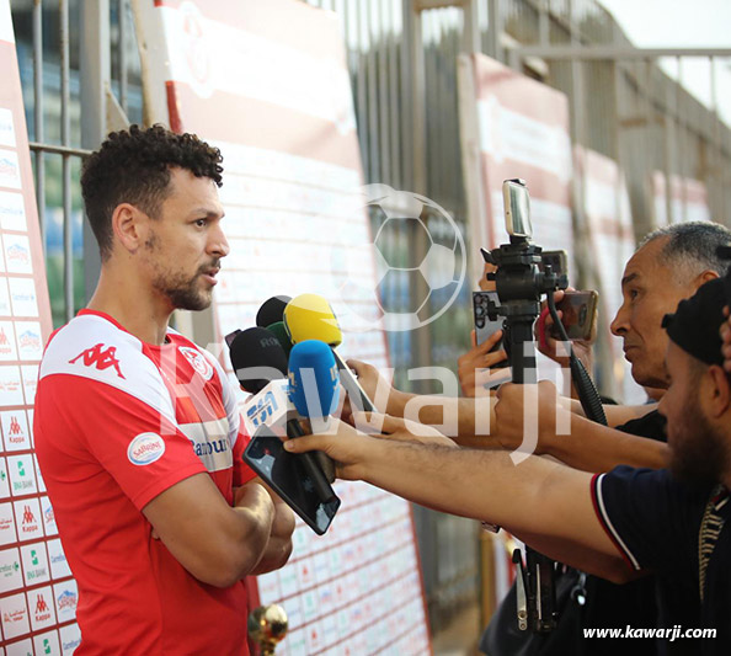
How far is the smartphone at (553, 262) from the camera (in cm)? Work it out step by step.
Edges: (542, 262), (567, 262)
True size across the view ≈ 6.5 cm
Size in the image = 567 − 542 = 25 px
Focal length ≈ 920 px
Depth = focal length × true size / size in the image = 920 × 6.5 / 25 = 239.2 cm
